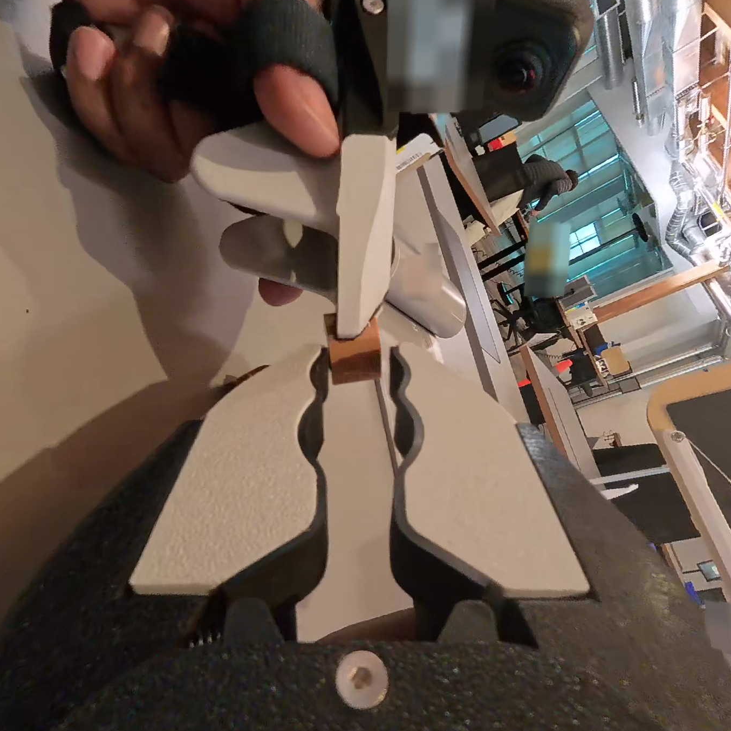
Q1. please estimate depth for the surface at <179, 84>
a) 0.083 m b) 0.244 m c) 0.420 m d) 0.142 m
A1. d

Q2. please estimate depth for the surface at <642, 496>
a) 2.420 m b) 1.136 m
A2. a

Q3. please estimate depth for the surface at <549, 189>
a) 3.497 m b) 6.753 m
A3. a

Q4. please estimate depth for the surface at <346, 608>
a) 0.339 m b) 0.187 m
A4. b

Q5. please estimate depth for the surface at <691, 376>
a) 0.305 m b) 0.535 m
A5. b

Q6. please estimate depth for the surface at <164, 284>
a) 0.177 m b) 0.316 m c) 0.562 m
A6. a

